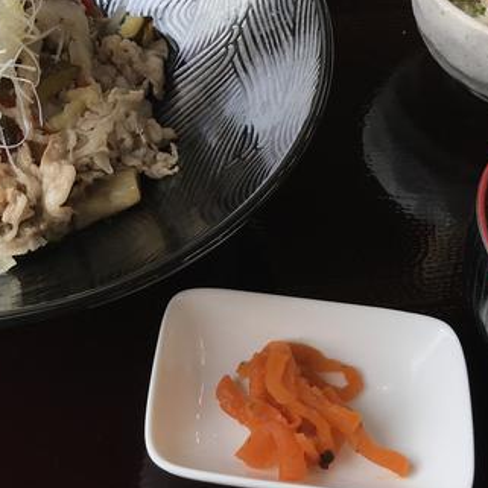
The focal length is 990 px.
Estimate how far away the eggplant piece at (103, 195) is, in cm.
39.8
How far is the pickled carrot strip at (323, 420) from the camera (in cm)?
32.6
